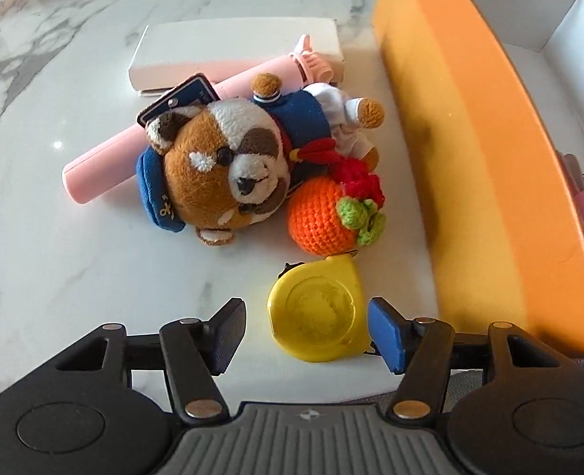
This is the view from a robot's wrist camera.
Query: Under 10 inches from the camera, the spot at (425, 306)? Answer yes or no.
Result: yes
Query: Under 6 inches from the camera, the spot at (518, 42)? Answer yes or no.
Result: no
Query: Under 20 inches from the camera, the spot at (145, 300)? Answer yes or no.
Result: yes
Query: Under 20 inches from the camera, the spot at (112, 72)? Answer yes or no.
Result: yes
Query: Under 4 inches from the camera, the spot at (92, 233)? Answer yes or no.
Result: no
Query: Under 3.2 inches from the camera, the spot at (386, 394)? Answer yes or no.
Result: no
